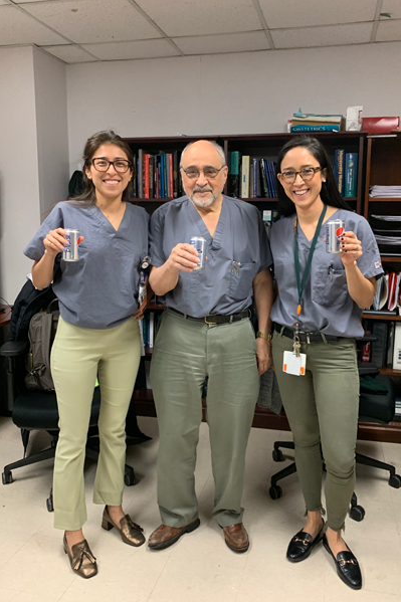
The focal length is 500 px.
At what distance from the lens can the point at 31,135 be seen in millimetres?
3379

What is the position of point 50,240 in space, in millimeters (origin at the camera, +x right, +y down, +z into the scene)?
(-487, -196, 1625)

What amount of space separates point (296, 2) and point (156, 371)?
2026 millimetres

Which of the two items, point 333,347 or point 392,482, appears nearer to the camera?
point 333,347

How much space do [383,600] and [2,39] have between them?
360cm

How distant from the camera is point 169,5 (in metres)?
2.62

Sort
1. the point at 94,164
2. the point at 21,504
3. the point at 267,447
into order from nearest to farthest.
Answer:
1. the point at 94,164
2. the point at 21,504
3. the point at 267,447

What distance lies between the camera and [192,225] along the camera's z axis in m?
1.88

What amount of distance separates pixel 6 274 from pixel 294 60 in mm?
2461

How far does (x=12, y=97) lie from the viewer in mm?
3372

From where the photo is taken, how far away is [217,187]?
1837 mm

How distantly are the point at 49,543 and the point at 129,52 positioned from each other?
3003 mm

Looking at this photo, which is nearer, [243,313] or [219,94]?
[243,313]

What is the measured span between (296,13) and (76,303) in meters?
2.07

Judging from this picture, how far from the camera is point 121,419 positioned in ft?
6.53

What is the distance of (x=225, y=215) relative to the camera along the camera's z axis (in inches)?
75.2

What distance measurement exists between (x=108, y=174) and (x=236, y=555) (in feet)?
5.08

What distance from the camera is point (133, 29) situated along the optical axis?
2.97 metres

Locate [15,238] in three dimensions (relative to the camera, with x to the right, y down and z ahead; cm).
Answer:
(-130, -44, 351)

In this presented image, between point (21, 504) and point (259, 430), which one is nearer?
point (21, 504)

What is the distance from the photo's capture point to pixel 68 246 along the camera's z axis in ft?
5.31

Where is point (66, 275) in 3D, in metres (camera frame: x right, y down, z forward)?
(-0.48, -0.09, 1.78)

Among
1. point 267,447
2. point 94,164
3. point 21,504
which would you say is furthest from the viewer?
point 267,447
